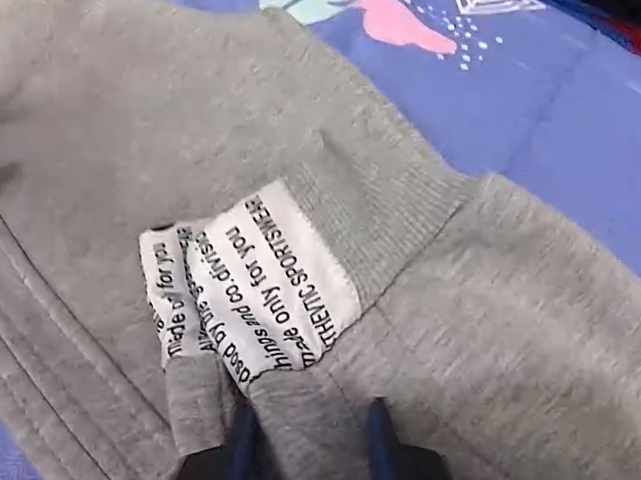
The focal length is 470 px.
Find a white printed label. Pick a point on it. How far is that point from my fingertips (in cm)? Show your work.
Where the fingertips would meet: at (319, 425), depth ≈ 12.9 cm
White printed label: at (276, 299), depth ≈ 14.9 cm
Ahead = object depth - fingertip depth = 14.9 - 12.9 = 2.0 cm
Right of the fingertips ≈ -1.3 cm
Down from the fingertips ≈ -3.6 cm
Straight-line distance = √(ahead² + right² + down²) = √(2.0² + (-1.3)² + (-3.6)²) = 4.3 cm
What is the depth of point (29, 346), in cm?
14.6
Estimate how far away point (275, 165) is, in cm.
19.9
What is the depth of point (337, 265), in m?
0.153
